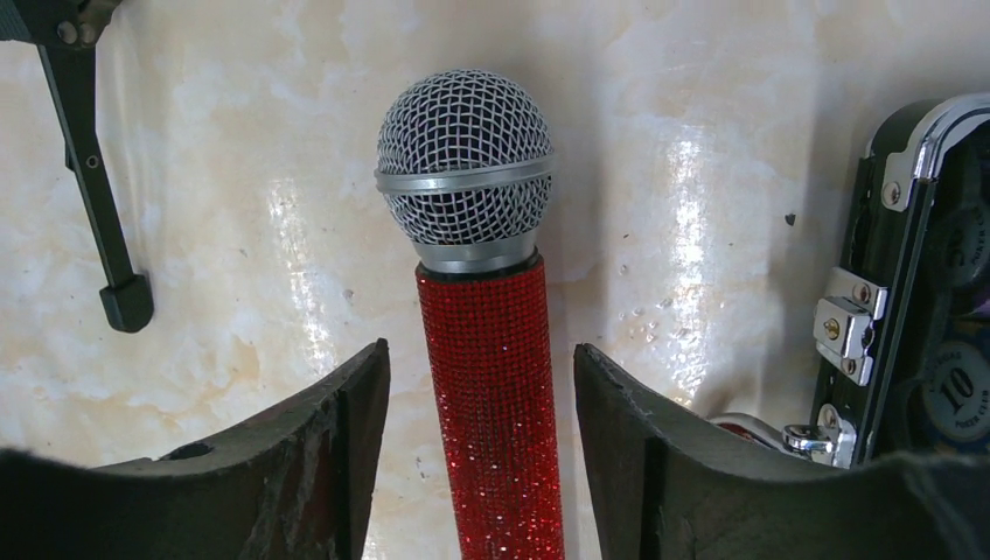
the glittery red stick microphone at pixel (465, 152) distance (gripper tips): 0.06 metres.
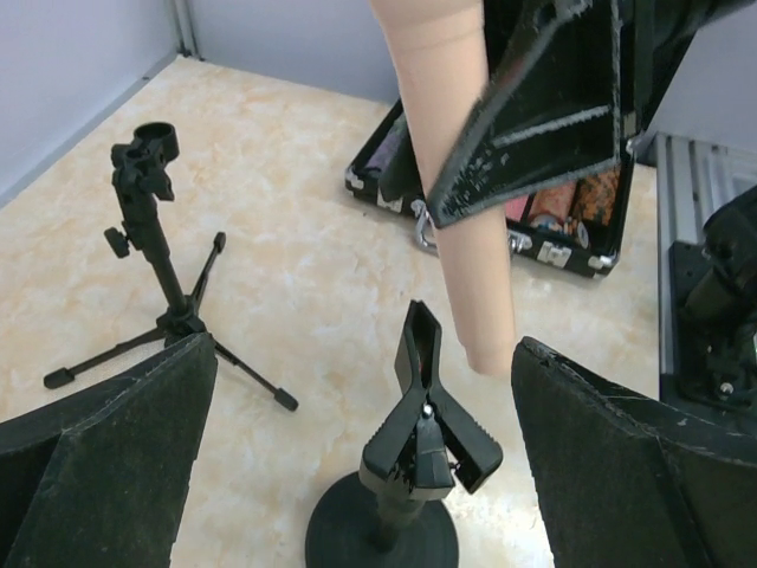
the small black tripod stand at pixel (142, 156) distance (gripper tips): 0.26 metres.
